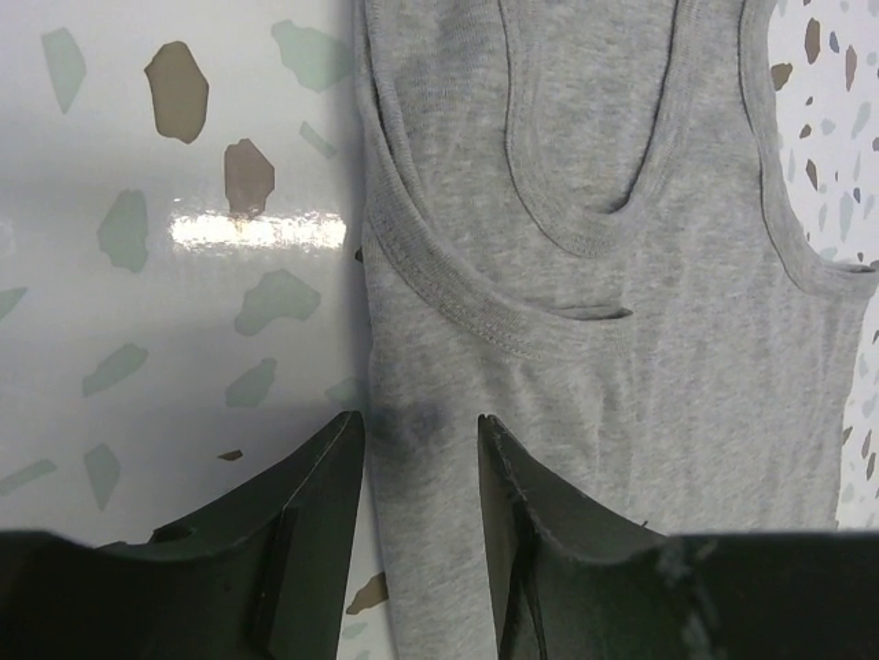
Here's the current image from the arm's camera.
1. which way to nudge the arm for the grey cloth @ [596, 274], left or right
Right for the grey cloth.
2. Compute the distance along the gripper's forward axis from the finger tips to the grey cloth.
Still 63mm.
